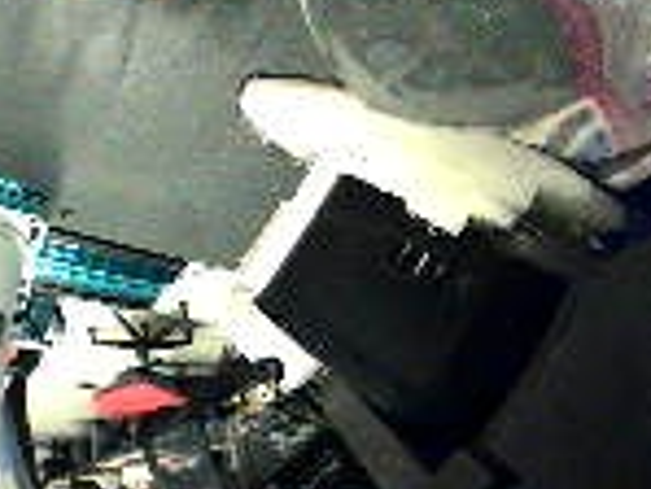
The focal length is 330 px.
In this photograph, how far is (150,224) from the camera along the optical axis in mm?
293

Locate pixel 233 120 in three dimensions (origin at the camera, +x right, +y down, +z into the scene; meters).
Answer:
(-0.071, -0.101, 0.252)

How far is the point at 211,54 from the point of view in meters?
0.206

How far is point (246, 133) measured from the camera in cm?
26.7

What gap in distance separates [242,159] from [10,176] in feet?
0.700

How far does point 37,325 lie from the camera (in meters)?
0.665

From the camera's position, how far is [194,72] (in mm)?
209

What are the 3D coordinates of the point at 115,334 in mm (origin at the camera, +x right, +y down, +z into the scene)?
(-1535, 778, 2221)

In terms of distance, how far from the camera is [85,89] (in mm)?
179

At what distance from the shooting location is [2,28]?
0.379 ft

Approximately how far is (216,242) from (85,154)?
0.166 metres

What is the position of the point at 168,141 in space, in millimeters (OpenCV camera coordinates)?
(-124, -82, 239)

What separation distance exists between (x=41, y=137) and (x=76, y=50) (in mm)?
82

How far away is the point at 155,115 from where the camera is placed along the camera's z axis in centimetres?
21.9

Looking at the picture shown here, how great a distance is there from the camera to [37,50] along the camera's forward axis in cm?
14.0
